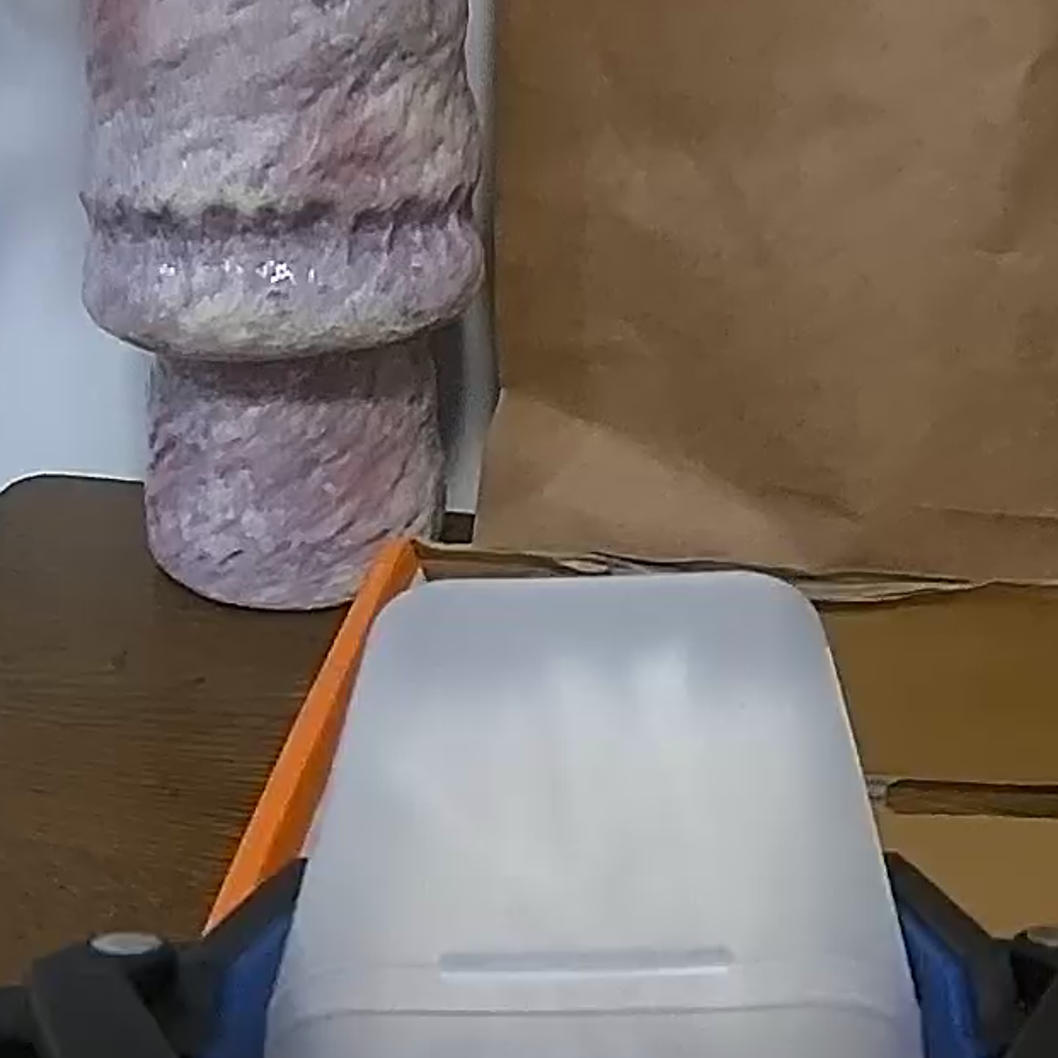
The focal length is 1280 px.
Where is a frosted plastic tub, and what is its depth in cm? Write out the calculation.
Pixel: (598, 881)
Edge pixels: (296, 904), (894, 915)
Size in pixels = √((894 − 296)² + (915 − 904)²) = 598 px
Real size ≈ 5.6 cm
Distance = focal length × real size / size in pixels = 1280 × 5.6 / 598 = 12.0 cm
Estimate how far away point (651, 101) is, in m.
0.382
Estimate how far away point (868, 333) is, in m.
0.383
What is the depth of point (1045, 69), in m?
0.350
